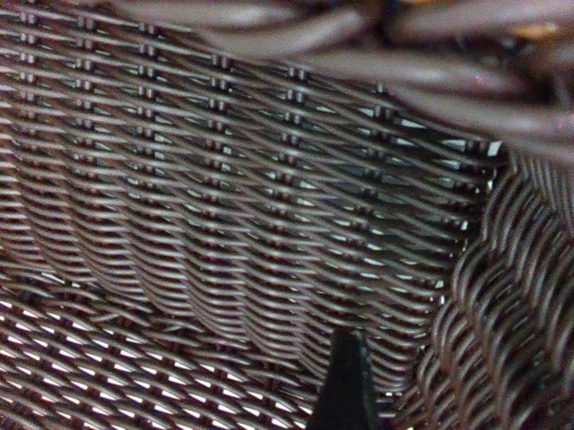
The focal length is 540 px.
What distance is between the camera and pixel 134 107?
0.641 feet

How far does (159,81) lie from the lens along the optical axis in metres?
0.188

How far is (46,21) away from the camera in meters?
0.191

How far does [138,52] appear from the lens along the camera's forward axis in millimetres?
185

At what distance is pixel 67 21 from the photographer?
0.618ft

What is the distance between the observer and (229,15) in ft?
0.540

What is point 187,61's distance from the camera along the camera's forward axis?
0.181m

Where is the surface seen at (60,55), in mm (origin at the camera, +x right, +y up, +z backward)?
(-79, 59, -196)

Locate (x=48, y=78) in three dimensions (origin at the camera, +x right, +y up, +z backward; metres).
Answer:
(-0.085, 0.052, -0.202)

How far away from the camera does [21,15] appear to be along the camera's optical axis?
0.193m

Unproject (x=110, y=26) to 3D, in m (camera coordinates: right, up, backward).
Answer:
(-0.057, 0.065, -0.184)

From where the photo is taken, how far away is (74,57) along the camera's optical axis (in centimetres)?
19.5
